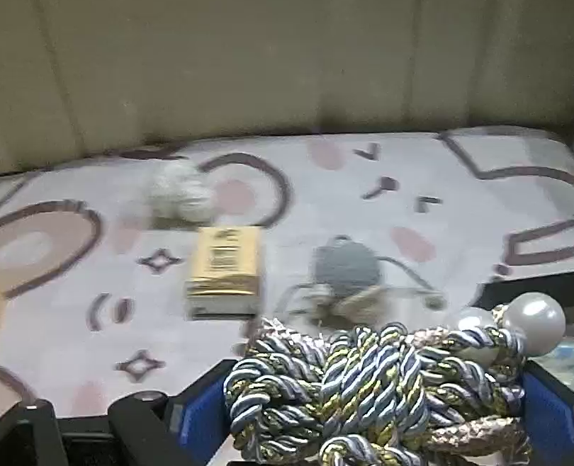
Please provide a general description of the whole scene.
A bundle of shiny, multicoloured twisted cord is in the foreground, in front of the gripper's dark and blue parts. Behind it, a small yellow-and-white box, a rounded grey object with thin cords and a crumpled white item lie on a pale printed surface. A plain beige backdrop runs along the far side.
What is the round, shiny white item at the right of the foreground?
A pearl-like bead
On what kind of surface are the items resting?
The items are resting on a white surface printed with dark outlines and pale pink spots.
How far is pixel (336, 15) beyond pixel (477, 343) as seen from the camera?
0.320 m
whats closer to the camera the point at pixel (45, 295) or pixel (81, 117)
the point at pixel (45, 295)
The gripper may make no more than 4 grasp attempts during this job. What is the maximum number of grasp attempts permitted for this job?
The maximum permitted is 4 grasp attempts.
